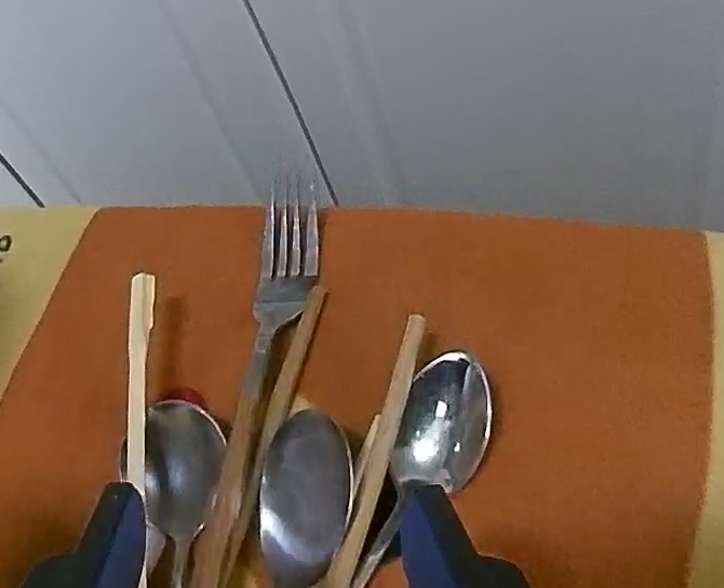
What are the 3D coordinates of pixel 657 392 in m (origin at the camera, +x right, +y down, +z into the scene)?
(0.089, 0.028, 0.184)

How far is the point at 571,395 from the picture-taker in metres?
0.191

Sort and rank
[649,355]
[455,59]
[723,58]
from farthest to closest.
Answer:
[455,59], [723,58], [649,355]

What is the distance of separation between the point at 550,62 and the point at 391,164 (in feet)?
0.664

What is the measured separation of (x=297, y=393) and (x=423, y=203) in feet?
1.562

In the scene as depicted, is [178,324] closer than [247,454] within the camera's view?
No

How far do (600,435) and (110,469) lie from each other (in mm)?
162

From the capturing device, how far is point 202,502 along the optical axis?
0.189 m

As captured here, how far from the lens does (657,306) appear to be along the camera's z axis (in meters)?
0.200

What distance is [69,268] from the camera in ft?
0.936

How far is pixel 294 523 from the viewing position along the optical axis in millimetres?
175

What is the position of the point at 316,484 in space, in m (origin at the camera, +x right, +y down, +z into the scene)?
(-0.012, 0.052, 0.176)

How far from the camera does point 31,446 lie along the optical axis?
9.09 inches

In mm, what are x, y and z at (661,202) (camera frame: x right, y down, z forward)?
(274, -84, 561)

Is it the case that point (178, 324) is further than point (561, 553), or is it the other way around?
point (178, 324)

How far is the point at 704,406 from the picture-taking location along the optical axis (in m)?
0.177

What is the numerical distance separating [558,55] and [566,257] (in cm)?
31.4

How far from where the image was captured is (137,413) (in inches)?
8.05

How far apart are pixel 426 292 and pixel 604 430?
3.04 inches

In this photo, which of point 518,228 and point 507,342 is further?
point 518,228

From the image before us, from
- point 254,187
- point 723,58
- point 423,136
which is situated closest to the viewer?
point 723,58

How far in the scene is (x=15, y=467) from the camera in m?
0.227

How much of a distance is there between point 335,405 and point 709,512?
0.120 meters
